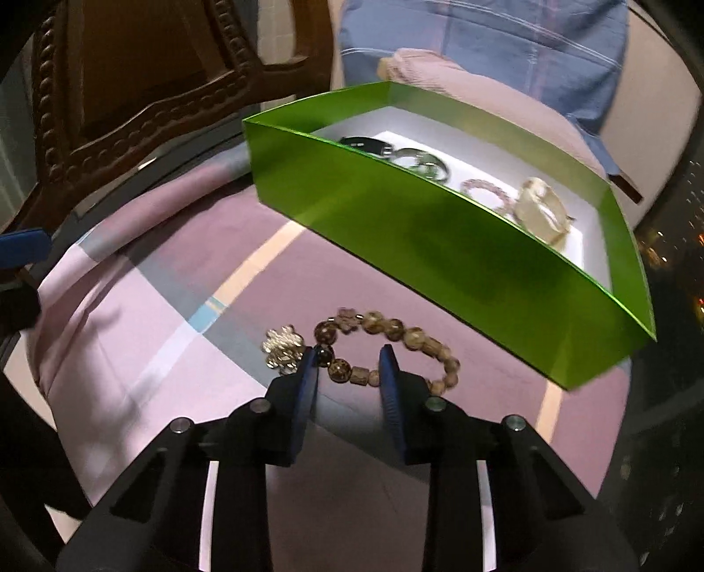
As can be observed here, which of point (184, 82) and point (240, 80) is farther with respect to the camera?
point (240, 80)

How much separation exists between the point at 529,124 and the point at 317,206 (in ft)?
0.906

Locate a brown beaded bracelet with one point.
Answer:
[395,329]

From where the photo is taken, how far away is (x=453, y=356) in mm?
136

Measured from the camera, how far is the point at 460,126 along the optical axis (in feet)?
0.802

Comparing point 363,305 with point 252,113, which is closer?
point 363,305

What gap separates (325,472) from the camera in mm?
101

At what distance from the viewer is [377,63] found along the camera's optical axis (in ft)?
2.018

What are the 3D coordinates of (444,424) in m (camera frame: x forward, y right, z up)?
(0.067, 0.027, -0.040)

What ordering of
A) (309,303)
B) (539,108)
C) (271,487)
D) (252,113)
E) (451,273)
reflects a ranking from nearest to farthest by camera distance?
(271,487)
(451,273)
(309,303)
(252,113)
(539,108)

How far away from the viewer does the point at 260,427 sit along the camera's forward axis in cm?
6.9

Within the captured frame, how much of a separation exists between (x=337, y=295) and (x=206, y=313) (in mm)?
79

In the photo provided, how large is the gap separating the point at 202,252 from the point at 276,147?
0.088 m

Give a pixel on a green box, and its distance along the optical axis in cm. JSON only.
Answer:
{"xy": [440, 238], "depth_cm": 12.2}

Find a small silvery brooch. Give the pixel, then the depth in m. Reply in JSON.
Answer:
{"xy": [284, 350], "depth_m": 0.131}

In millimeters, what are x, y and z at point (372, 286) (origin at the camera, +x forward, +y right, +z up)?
(161, 14, 0)

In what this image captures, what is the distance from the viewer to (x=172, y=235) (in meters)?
0.178

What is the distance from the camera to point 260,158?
0.165 metres

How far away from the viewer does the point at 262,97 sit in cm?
19.8
